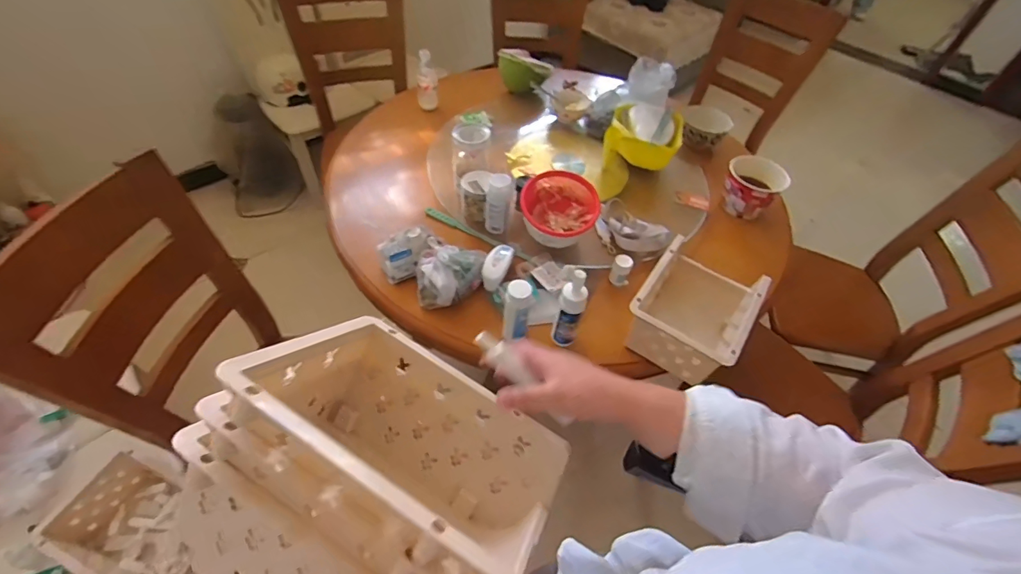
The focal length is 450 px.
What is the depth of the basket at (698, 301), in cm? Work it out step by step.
Endpoints: (685, 239), (633, 351)
Physical span: about 25.0 cm
Span in the image = sqrt((685 - 633)^2 + (351 - 239)^2) = 123 px
Depth = focal length * physical span / span in the image = 450 * 25.0 / 123 = 91.5 cm
